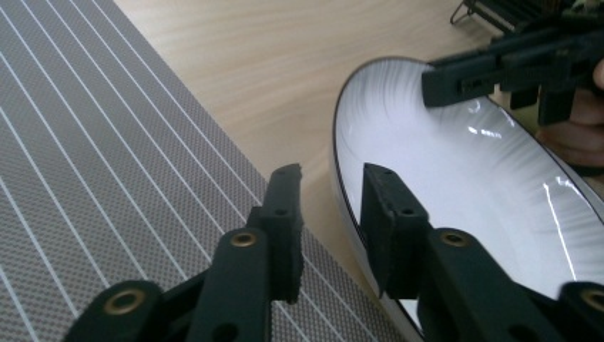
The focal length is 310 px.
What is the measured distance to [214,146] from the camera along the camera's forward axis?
0.596 feet

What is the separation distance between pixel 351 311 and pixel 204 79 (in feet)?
0.56

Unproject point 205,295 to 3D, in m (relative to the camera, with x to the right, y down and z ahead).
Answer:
(-0.017, 0.022, 0.054)

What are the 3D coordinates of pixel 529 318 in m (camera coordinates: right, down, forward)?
(0.036, 0.024, 0.049)

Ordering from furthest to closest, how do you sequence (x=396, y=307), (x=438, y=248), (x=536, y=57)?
(x=536, y=57), (x=396, y=307), (x=438, y=248)

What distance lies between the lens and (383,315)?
156 mm

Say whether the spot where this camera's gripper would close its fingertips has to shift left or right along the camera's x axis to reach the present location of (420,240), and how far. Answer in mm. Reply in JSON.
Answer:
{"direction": "right", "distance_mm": 19}

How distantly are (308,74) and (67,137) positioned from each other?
0.17 metres

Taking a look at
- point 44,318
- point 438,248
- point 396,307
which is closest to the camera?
point 438,248

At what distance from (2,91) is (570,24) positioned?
330 mm

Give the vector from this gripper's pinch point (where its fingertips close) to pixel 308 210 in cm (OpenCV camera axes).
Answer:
(-0.6, 1.5, 6.3)

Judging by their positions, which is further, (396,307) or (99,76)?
(99,76)

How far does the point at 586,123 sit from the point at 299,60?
8.11 inches

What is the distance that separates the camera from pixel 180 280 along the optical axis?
136 mm

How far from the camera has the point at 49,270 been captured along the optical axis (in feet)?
0.41

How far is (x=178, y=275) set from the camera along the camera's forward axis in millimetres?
137

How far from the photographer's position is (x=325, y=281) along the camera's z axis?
15.6 centimetres

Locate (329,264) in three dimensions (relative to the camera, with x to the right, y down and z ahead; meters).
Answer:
(0.014, 0.049, 0.162)

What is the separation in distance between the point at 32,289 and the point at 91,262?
0.02 m

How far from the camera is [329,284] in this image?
15.6 cm

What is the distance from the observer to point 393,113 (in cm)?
19.3

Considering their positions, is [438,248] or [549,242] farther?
[549,242]

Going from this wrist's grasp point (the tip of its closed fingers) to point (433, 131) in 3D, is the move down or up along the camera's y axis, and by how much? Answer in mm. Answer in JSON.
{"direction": "up", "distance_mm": 34}

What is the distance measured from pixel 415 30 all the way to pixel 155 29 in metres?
0.27

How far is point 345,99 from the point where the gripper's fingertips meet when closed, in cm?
7.0

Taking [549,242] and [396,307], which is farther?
[549,242]

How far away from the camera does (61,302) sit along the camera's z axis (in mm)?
120
